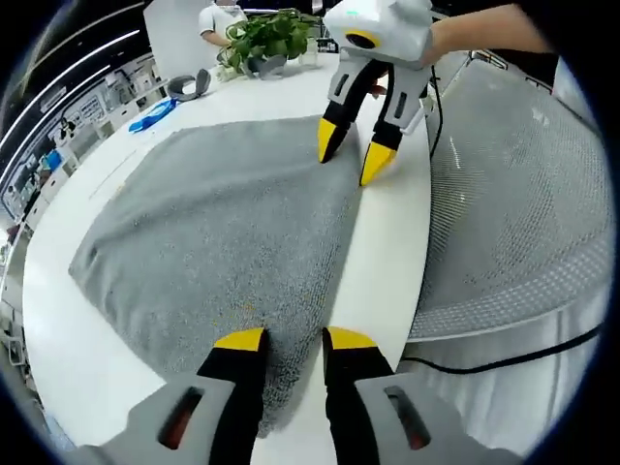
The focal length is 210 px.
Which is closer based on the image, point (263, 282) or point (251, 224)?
point (263, 282)

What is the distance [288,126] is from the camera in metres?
0.280

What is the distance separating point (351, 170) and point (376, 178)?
0.093ft

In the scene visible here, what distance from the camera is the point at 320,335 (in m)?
0.120

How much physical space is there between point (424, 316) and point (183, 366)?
6.95 inches

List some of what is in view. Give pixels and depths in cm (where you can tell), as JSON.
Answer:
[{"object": "white table", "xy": [387, 252], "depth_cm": 15.3}, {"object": "grey towel", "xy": [223, 232], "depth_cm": 16.9}, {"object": "black cable", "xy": [530, 356]}, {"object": "potted plant", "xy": [271, 39]}, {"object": "grey mesh chair", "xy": [504, 194]}]

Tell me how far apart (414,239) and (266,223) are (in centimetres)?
12.7

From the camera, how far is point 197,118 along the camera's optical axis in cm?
36.7

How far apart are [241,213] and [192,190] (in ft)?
0.273

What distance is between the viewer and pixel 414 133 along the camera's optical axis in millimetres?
271

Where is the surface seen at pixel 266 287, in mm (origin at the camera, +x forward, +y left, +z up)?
(140, 25, -36)

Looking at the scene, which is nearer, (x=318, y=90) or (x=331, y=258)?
(x=331, y=258)

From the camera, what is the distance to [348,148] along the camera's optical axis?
23.5 cm

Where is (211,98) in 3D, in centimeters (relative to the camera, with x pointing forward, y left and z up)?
(46.8, 27.2, 41.2)

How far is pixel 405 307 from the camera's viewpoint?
0.414 ft

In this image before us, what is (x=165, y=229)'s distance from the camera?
178 mm

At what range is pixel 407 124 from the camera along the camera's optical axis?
0.458 ft

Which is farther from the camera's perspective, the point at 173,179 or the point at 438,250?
the point at 173,179
